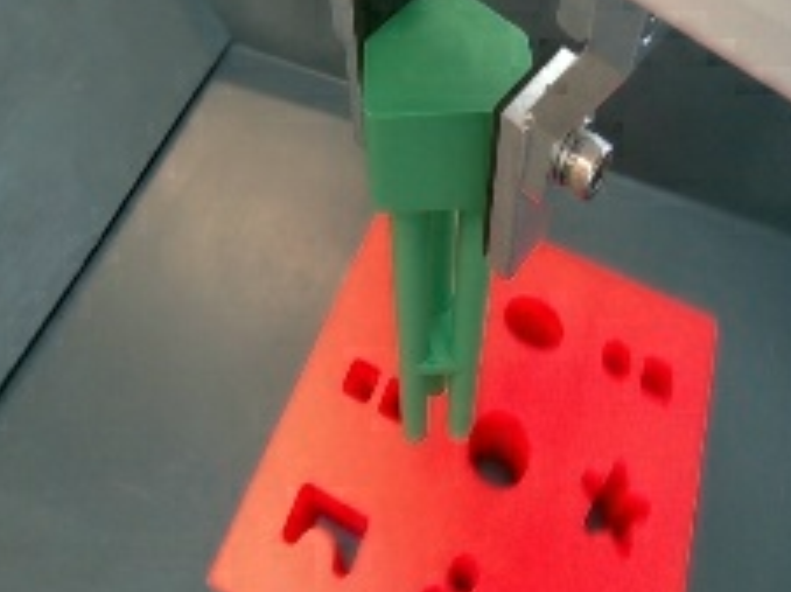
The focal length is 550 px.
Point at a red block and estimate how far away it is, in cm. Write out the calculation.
Position in the image: (523, 579)
Opposite edges: (263, 457), (689, 520)
Size in the image = √((689 - 263)² + (520 - 457)²) = 431 px
True size ≈ 23.8 cm
Depth = focal length × true size / size in the image = 550 × 23.8 / 431 = 30.4 cm
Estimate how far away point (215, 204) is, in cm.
45.3
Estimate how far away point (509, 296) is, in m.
0.355
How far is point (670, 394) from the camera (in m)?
0.330
